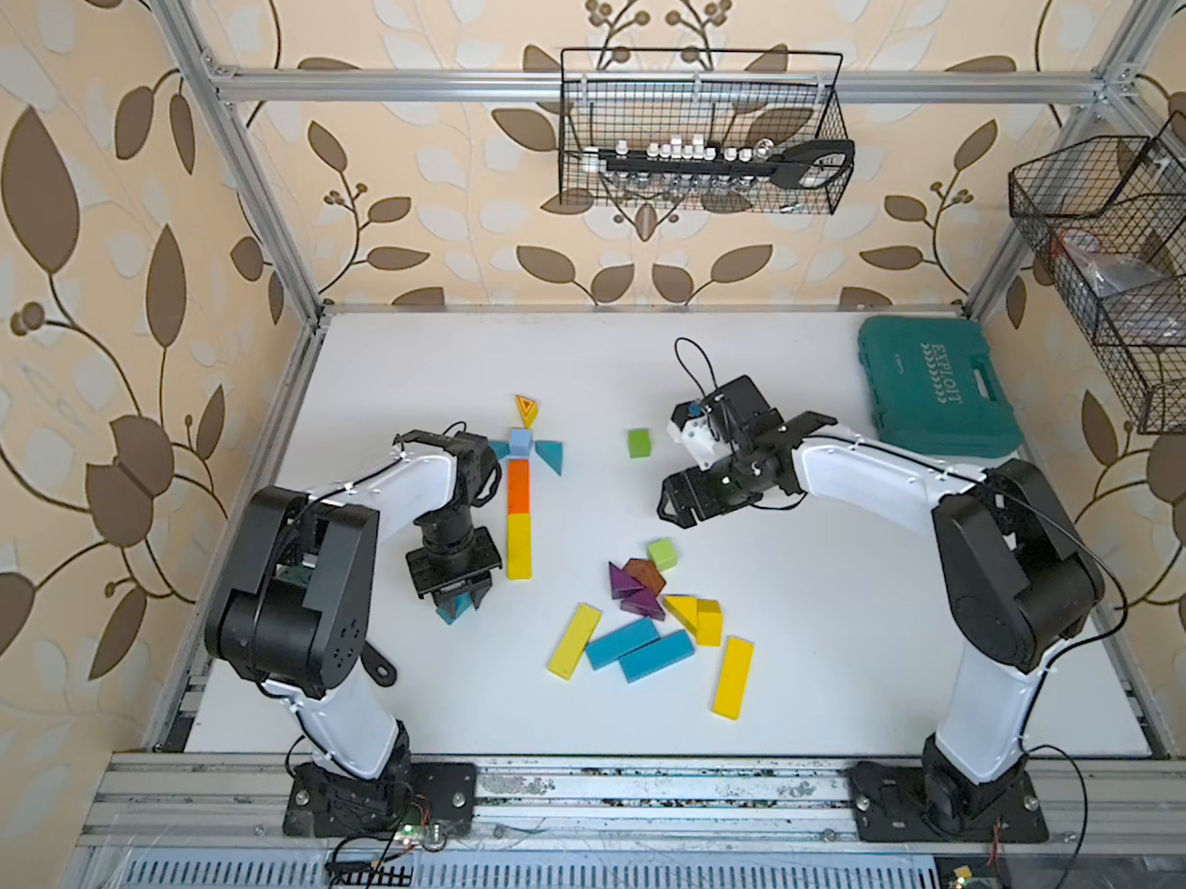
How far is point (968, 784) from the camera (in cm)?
63.7
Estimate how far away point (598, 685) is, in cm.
84.5
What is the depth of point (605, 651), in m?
0.857
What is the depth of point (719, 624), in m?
0.867
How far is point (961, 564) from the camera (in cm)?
49.5
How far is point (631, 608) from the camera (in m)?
0.887
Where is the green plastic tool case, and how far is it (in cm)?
(936, 387), 105.6 cm
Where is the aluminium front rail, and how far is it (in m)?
(1139, 808), 0.760 m
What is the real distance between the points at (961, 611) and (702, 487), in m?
0.355
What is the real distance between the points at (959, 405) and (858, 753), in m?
0.518
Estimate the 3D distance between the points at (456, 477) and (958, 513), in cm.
44.3
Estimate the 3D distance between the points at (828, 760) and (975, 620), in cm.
36.1
